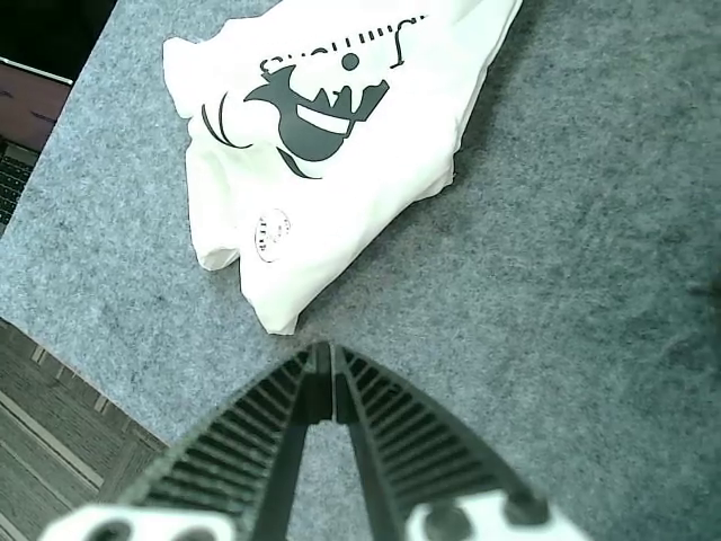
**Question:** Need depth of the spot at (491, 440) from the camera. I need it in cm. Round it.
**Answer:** 23 cm

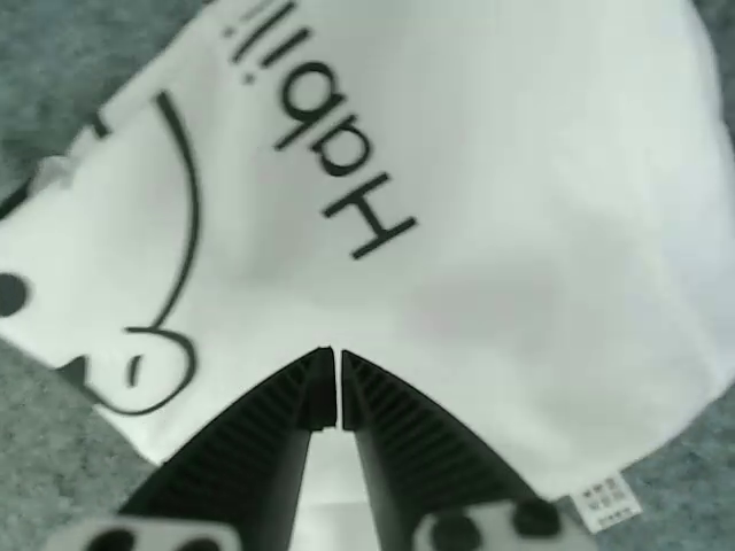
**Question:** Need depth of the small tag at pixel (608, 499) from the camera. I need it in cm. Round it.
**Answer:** 17 cm

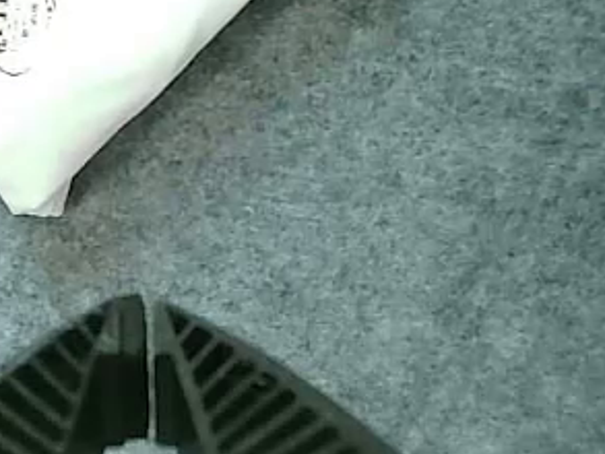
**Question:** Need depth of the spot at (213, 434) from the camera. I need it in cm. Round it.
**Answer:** 10 cm

